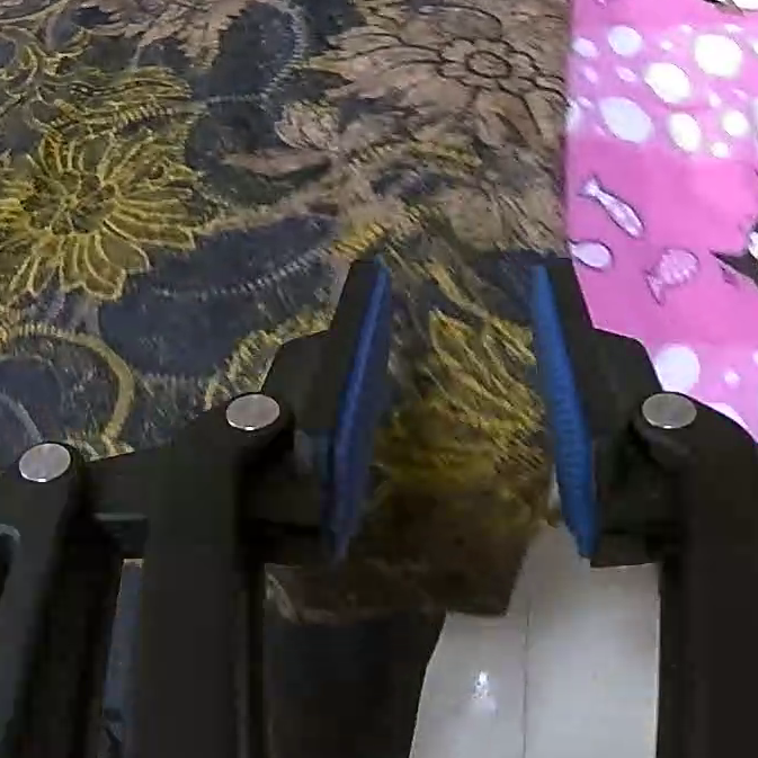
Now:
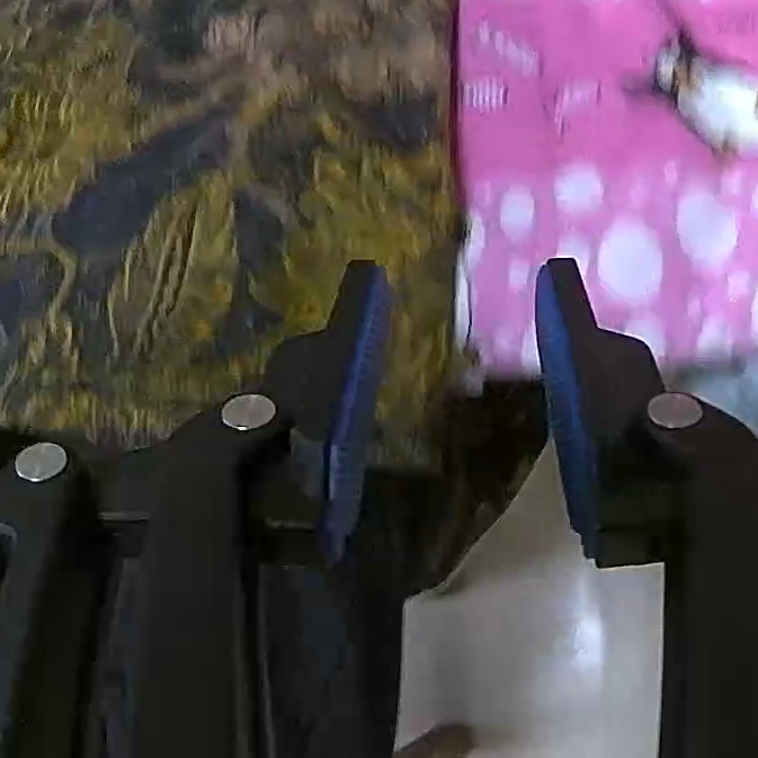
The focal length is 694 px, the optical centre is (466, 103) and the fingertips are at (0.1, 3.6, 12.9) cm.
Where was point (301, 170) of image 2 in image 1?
[414, 323]
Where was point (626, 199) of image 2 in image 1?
[719, 383]
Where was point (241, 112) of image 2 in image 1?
[335, 236]
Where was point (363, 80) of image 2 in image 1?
[476, 227]
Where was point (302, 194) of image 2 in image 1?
[417, 352]
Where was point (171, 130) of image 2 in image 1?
[243, 233]
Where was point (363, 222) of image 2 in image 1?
[483, 394]
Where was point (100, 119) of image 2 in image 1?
[153, 197]
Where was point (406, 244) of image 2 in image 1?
[522, 419]
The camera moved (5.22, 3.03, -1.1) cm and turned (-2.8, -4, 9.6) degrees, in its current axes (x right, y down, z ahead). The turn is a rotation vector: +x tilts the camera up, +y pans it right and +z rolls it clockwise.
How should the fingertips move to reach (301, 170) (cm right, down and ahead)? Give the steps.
In image 1: (414, 323)
Lens distortion: small
With the camera's turn undone = (414, 323) rotated by (2.8, 4, -9.6) degrees = (497, 288)
Parallax in x = 497 - 301 = 196 px
Pixels from centre = 497 - 466 = 31 px
Depth = (focal length * move right - pixels from centre * move ahead) / parallax = (694 * 5.22 - 31 * (-1.1)) / 196 = (3622.68 - (-34.1)) / 196 = 3656.78 / 196 = 18.7 cm
Right of the camera = (x - centre x) * depth / focal length = (301 - 466) * 18.7 / 694 = -4.4 cm
Down from the camera = (y - centre y) * depth / focal length = (170 - 103) * 18.7 / 694 = 1.8 cm
From the fingertips = (right, down, depth) - fingertips = (-4.4, 1.8, 18.7) - (0.1, 3.6, 12.9) = (-4.5, -1.8, 5.8) cm
Would the fingertips close on that exact spot? no
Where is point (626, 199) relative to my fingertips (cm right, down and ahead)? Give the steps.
In image 1: (719, 383)
Lens distortion: too large to triangulate
Depth by eye ~ 18.6 cm
Right of the camera ~ 4.4 cm
Down from the camera ~ 2.7 cm
From the fingertips = (right, down, depth) - fingertips = (4.4, 2.7, 18.6) - (0.1, 3.6, 12.9) = (4.3, -0.9, 5.7) cm
Would the fingertips close on that exact spot? no
